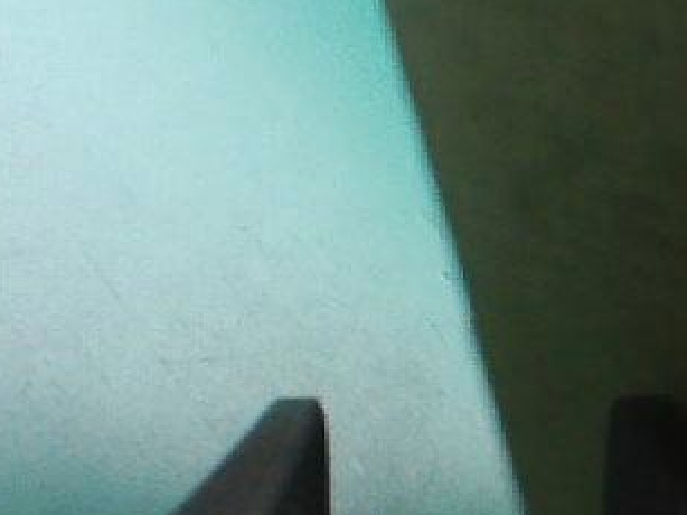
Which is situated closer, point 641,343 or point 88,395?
point 641,343

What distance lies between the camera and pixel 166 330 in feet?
1.278

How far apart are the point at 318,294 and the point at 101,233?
0.079 meters

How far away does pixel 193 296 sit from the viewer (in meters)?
0.399

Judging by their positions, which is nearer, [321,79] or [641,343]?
[641,343]

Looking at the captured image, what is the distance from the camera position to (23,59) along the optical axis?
0.434 meters

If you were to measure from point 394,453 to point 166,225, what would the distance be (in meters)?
0.117

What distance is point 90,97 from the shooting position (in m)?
0.433

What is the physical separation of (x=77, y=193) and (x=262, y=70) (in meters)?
0.101

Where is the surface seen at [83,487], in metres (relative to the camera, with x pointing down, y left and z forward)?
(0.068, 0.077, 0.351)

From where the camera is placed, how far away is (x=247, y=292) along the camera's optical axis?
15.96 inches

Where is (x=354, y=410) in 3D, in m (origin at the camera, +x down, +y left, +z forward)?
(0.053, -0.004, 0.390)

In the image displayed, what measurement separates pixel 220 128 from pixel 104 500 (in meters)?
0.156

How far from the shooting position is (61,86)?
43.2cm

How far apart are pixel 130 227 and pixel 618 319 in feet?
1.005

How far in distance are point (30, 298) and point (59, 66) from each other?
0.104m

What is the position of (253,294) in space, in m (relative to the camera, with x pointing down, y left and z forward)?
(0.013, 0.032, 0.406)

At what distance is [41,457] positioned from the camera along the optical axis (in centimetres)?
35.1

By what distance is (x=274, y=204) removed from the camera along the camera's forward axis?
43.0 centimetres

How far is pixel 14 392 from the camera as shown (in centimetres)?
36.0
